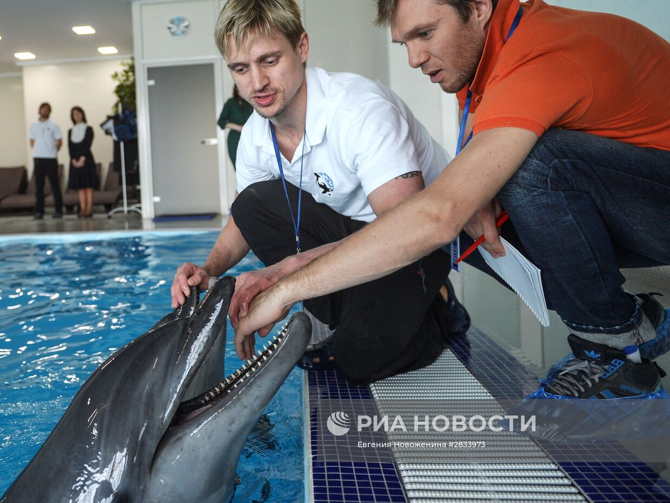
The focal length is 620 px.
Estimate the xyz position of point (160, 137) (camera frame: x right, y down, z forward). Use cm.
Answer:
(-312, -203, 1107)

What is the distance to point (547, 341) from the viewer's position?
2.42 meters

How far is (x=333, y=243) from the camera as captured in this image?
1776 millimetres

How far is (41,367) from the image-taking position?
2921 mm

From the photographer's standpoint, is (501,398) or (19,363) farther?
(19,363)

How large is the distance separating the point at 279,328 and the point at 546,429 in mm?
1967

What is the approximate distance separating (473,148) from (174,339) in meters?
0.75

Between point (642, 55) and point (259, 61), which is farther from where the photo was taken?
point (259, 61)

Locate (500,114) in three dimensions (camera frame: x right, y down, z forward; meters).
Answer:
(0.37, -0.30, 1.36)

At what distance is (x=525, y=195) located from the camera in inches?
61.1

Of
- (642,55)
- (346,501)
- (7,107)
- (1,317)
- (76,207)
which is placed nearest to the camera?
(346,501)

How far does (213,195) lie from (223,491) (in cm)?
1027

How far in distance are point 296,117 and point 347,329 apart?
758mm

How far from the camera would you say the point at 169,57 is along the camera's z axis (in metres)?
10.7

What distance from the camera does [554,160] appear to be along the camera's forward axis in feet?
4.98

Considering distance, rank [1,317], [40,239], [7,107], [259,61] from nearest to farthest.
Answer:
1. [259,61]
2. [1,317]
3. [40,239]
4. [7,107]

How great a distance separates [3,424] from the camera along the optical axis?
2300mm

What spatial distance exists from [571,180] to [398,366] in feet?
2.95

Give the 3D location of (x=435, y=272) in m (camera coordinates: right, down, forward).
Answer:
(0.35, 0.07, 2.15)

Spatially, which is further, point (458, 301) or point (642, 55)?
point (458, 301)

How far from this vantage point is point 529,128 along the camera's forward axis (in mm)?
1371

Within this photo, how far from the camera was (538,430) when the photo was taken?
161 cm

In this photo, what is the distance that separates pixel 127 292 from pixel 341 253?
348 centimetres
